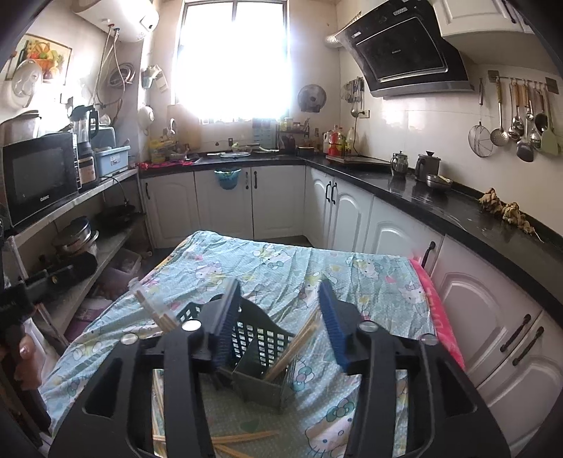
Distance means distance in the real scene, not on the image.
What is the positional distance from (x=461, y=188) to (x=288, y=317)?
1.058 m

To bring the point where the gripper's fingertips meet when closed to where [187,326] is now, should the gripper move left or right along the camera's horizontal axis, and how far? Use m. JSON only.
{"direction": "left", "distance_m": 0.038}

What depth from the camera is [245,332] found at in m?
0.277

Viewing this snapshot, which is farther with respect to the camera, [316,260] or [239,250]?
[239,250]

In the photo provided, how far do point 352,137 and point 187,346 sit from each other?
192.9 centimetres

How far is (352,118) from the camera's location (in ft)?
5.690

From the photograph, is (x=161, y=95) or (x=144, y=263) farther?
(x=161, y=95)

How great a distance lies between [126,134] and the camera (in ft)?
4.372

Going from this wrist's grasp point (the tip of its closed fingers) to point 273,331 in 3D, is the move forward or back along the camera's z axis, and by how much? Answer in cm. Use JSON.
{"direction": "forward", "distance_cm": 12.9}

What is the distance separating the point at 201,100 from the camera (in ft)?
5.553

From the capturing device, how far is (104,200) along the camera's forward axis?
128.0 centimetres

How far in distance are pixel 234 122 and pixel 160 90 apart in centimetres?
82.4

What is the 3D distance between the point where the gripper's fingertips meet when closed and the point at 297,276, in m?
0.428

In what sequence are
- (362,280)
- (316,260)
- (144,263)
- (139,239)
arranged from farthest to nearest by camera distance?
(139,239) > (144,263) > (316,260) > (362,280)

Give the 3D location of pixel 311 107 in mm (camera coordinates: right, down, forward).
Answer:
(316, -1209, 1844)

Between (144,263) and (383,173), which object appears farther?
(144,263)

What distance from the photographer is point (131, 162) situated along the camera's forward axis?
1309 millimetres

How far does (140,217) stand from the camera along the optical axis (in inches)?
50.95

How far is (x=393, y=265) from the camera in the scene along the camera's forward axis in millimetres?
573

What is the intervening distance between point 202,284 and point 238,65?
6.854 ft

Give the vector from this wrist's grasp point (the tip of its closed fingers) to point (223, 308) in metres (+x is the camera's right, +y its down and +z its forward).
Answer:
(-0.027, -0.001, -0.035)

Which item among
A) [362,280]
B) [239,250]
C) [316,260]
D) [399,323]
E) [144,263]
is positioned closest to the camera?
[399,323]

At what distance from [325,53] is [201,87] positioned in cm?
130.8

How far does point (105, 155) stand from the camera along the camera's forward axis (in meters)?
0.885

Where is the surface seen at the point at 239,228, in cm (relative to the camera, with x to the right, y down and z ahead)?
(-30.9, -2.7, 165.4)

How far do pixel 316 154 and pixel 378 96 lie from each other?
0.743 m

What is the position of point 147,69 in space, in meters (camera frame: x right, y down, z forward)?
(-1.153, -1.414, 1.216)
